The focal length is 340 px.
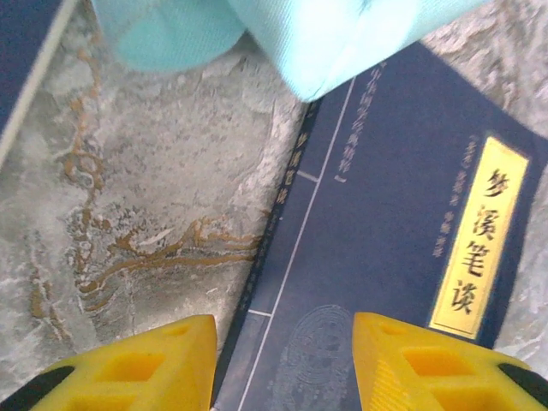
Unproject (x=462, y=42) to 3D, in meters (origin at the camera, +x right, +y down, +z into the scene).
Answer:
(0.087, -0.077, 0.156)

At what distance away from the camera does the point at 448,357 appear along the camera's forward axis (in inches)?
2.71

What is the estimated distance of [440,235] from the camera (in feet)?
0.47

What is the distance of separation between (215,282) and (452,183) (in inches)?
4.27

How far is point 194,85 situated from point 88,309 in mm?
74

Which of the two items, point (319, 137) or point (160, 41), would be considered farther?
point (319, 137)

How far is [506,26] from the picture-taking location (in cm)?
17.0

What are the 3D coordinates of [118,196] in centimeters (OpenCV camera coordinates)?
(-4.7, -0.3, 9.8)

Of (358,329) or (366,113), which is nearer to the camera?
(358,329)

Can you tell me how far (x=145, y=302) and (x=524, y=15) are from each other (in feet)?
0.74

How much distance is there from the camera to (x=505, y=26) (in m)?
0.17

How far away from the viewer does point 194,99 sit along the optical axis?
104mm

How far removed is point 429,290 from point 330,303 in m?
0.05

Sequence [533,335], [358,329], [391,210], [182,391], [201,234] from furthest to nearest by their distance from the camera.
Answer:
[533,335] > [391,210] > [201,234] > [358,329] > [182,391]

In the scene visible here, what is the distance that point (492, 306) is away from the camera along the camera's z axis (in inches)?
6.44

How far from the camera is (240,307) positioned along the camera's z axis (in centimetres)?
11.5

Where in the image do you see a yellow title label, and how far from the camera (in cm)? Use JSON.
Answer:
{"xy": [479, 240], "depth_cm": 15.6}

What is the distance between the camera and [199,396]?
77 mm

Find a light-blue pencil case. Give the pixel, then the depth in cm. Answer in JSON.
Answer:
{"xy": [282, 34], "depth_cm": 8.1}
